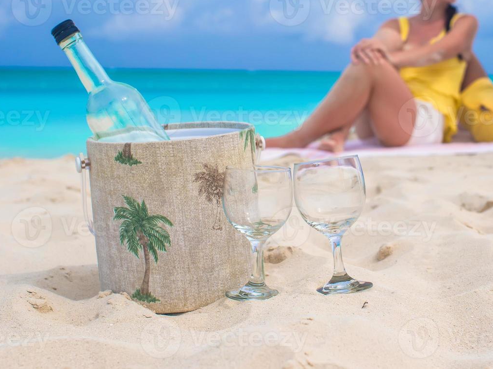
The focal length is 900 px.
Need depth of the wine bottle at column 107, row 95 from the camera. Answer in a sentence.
Relative to the camera, the wine bottle at column 107, row 95 sits at a depth of 110.3 cm.

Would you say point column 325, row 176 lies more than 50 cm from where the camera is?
Yes.

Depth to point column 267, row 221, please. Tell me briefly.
Point column 267, row 221 is at a depth of 105.8 cm.

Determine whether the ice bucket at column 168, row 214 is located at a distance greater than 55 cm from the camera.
Yes.

